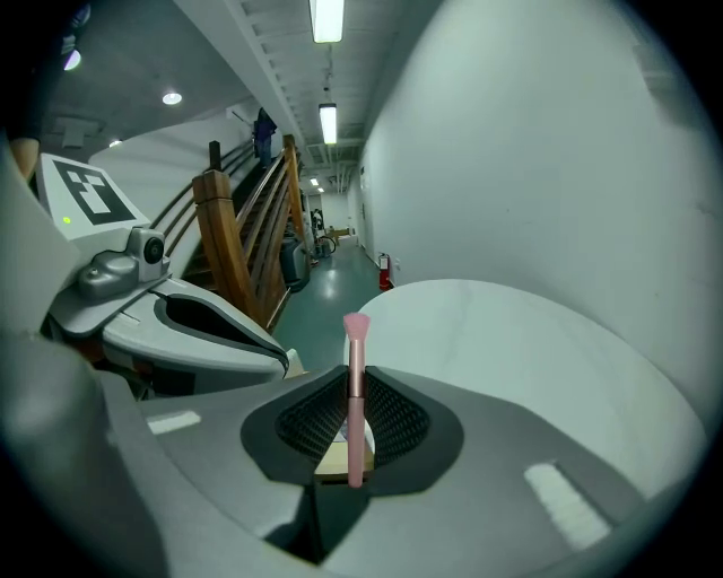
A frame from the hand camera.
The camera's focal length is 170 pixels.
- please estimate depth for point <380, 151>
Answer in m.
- 1.76 m.
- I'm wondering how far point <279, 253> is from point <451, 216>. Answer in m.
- 1.92 m.
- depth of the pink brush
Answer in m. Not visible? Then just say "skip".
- 0.09 m.
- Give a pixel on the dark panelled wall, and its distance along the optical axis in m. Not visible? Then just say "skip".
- skip
